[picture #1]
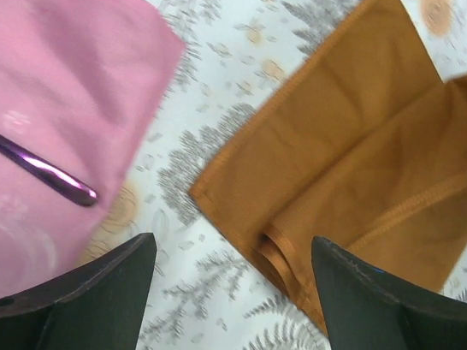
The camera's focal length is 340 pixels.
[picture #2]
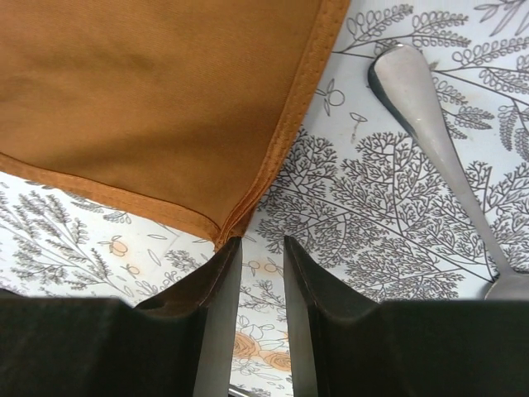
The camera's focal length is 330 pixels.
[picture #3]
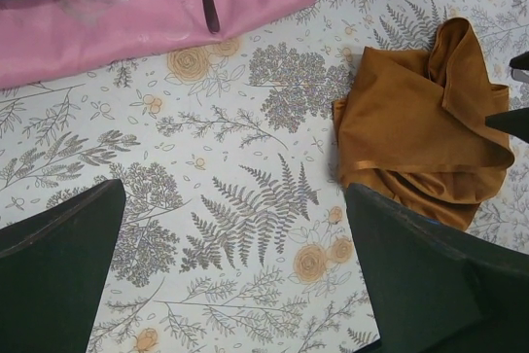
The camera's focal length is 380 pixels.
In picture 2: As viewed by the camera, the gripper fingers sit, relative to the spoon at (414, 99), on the left.
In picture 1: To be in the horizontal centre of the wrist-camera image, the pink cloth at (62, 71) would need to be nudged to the right.
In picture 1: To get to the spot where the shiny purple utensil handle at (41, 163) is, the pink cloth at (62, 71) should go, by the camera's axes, 0.5 in left, 1.8 in down and 0.2 in forward.
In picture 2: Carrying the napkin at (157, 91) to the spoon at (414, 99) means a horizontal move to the right in the frame.
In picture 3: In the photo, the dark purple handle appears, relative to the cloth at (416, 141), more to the left.
